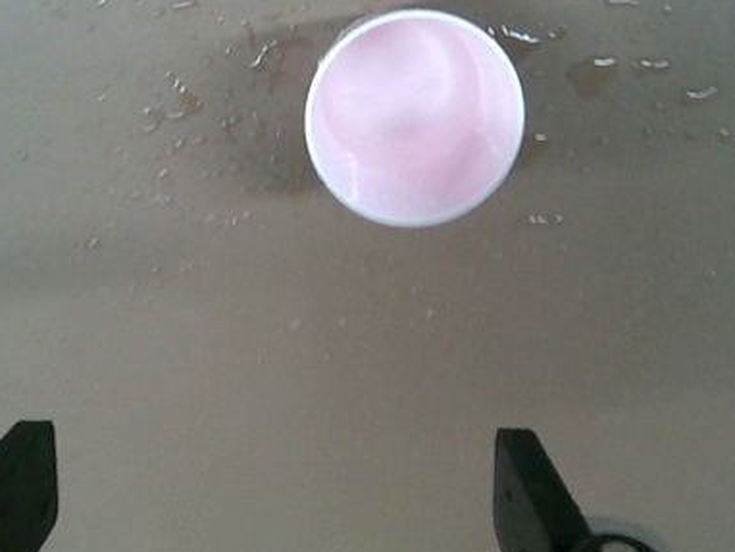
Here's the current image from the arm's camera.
left-right and up-down from the gripper's centerline to the pink cup seen at [414, 112] (mm; count right and up as positive): 49, 80
estimated depth of the pink cup seen at [414, 112] (mm): 320
